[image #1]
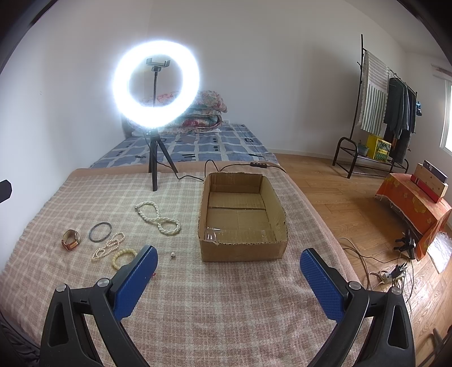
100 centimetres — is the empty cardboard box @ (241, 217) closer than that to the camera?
yes
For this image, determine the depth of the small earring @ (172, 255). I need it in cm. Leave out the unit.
32.2
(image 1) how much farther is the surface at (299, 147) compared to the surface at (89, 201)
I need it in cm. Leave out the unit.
142.9
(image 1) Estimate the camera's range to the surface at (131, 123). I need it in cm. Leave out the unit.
105.7
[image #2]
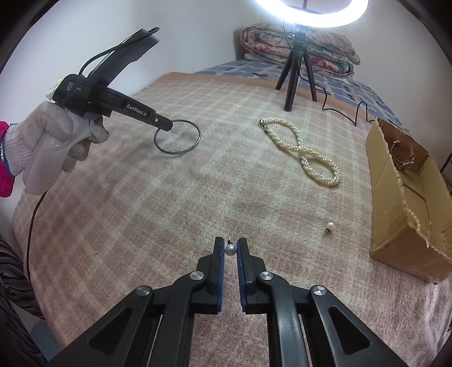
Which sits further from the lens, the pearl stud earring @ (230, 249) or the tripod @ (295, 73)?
tripod
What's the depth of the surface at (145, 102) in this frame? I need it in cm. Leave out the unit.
38.3
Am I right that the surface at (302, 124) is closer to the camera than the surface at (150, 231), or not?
no
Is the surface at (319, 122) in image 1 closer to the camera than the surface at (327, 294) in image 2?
no
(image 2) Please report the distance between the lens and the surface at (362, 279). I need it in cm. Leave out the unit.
11.6
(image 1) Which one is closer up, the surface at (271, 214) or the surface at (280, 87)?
surface at (271, 214)
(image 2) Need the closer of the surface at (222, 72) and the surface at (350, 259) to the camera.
surface at (350, 259)
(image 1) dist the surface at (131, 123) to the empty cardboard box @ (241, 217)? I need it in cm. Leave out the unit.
113.5
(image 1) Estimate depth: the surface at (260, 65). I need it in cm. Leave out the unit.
133.8
